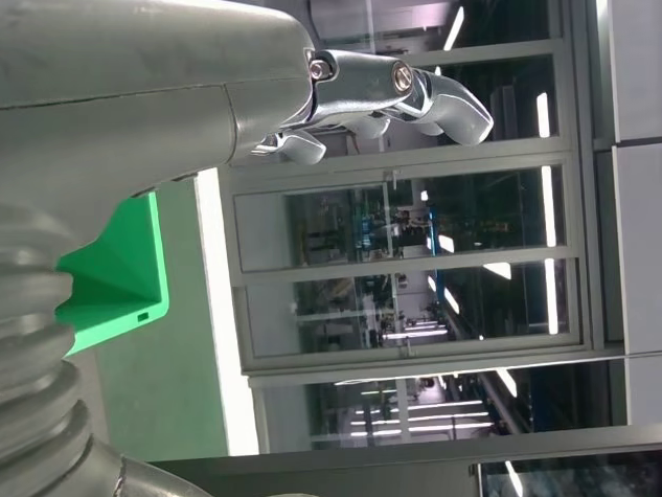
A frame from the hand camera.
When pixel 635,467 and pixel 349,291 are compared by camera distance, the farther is pixel 349,291.
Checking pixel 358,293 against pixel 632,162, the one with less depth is pixel 632,162.
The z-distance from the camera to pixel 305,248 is 9.1 feet.
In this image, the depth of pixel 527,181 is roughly 8.2 feet.
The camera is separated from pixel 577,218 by 7.8 feet.
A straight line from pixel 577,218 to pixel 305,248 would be 5.2 feet long.
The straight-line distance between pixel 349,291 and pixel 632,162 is 5.5 feet.
